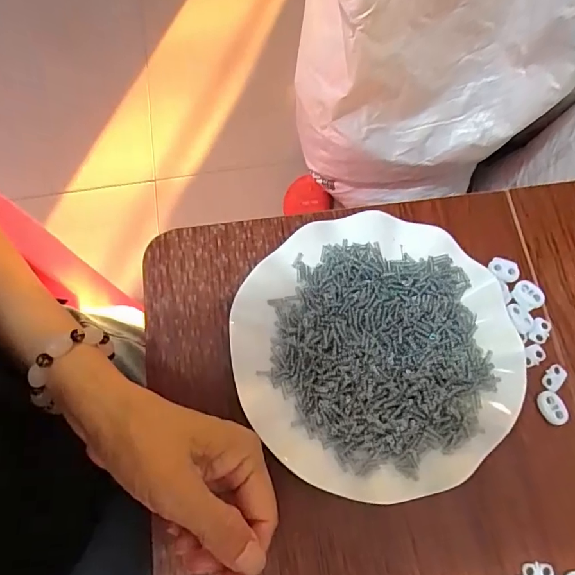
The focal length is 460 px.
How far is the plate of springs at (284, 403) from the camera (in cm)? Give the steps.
Opposite edges: (230, 353), (525, 355)
True size ≈ 20.0 cm
Apparent size = √((525 - 230)² + (355 - 353)²) = 295 px
Distance from the camera = focal length · true size / apparent size = 460 · 20.0 / 295 = 31.2 cm
